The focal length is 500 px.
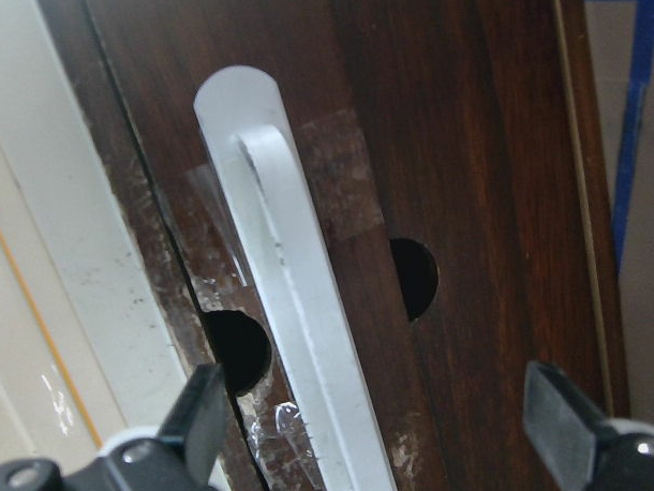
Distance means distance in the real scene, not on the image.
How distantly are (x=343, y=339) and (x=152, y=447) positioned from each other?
10.0cm

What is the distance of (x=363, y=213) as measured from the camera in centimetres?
20.9

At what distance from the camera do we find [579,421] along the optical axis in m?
0.109

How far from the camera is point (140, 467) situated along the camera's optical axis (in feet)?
0.303

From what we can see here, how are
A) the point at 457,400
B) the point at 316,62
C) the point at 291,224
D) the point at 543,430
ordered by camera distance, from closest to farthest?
1. the point at 543,430
2. the point at 291,224
3. the point at 316,62
4. the point at 457,400

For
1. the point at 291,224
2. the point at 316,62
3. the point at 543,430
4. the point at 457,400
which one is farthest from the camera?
the point at 457,400

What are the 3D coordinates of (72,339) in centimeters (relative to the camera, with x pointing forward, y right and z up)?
(19.3, -9.7, -3.6)

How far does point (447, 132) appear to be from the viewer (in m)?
0.209

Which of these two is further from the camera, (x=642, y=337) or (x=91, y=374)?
(x=642, y=337)

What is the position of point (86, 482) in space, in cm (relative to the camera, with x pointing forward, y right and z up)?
(9.7, -4.6, -4.5)

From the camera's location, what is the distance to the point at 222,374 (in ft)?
0.469

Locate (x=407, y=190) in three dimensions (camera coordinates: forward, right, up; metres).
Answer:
(0.211, 0.034, 0.023)

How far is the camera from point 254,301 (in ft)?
0.659

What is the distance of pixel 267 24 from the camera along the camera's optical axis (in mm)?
184

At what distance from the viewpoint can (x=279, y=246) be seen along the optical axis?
0.564ft

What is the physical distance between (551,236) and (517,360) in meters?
0.062

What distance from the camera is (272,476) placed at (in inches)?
8.28

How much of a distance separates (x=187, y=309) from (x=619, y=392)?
0.227 meters

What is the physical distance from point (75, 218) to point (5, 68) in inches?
2.16

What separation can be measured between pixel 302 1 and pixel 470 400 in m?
0.190

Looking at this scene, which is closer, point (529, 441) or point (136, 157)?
point (136, 157)

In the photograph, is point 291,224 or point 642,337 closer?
point 291,224

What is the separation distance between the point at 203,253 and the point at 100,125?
58 mm
